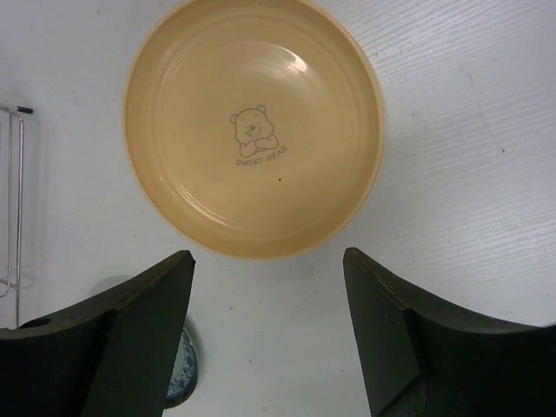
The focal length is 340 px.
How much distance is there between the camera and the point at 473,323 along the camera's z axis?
6.7cm

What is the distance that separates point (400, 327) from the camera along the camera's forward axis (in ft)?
0.259

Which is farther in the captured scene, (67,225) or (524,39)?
(67,225)

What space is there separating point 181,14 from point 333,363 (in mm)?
323

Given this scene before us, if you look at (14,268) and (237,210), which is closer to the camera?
(237,210)

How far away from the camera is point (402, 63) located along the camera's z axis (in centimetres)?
24.4

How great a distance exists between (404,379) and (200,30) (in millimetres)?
261

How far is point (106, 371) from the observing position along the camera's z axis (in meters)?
0.075

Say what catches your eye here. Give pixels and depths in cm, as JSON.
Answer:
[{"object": "flat tan plate", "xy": [252, 130], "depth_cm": 27.3}]

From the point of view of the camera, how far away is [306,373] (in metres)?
0.339

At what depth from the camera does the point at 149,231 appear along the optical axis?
0.339m

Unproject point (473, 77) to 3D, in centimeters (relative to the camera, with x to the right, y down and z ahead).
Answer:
(13.4, -9.2, 23.5)

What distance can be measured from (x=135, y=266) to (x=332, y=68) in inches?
10.63

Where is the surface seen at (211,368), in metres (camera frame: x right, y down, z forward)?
(-0.074, 0.170, 0.368)

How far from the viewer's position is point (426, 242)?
0.274m

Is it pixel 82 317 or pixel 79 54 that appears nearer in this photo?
pixel 82 317

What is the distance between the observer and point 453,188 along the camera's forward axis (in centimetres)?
25.7

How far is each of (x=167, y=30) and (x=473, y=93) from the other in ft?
0.733
